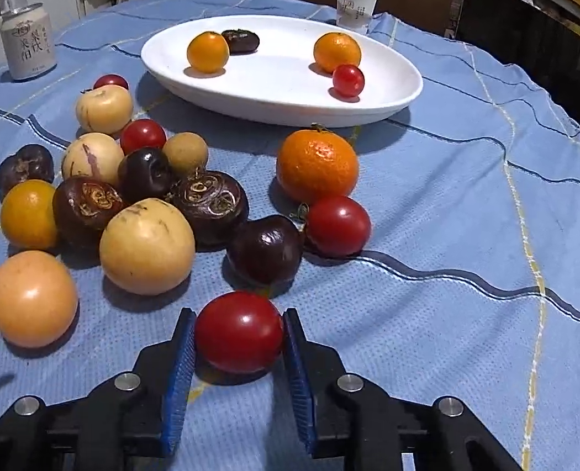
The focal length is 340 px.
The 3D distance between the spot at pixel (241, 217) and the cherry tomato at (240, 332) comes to 66 mm.
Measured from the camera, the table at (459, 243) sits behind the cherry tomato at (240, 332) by 82 mm.
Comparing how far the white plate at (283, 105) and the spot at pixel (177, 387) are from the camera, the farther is the white plate at (283, 105).
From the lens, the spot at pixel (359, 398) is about 75 mm away.
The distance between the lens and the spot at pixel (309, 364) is 92 mm.
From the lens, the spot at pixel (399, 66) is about 301 mm away.
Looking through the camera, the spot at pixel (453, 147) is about 258 mm away.
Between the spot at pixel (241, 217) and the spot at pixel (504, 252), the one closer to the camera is the spot at pixel (241, 217).
